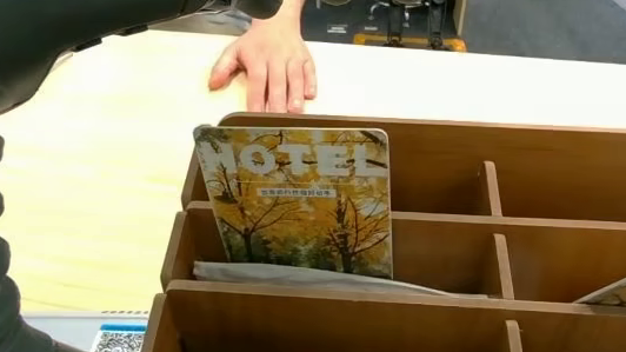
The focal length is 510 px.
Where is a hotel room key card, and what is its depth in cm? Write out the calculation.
Position in the image: (300, 198)
Edge pixels: (208, 193), (389, 203)
Apparent size = sqrt((389 - 208)^2 + (203 - 193)^2) = 181 px
Physical size: about 4.9 cm
Distance = focal length * physical size / apparent size = 510 * 4.9 / 181 = 13.8 cm
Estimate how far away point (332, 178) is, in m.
0.132
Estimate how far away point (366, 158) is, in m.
0.127
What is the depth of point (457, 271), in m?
0.154
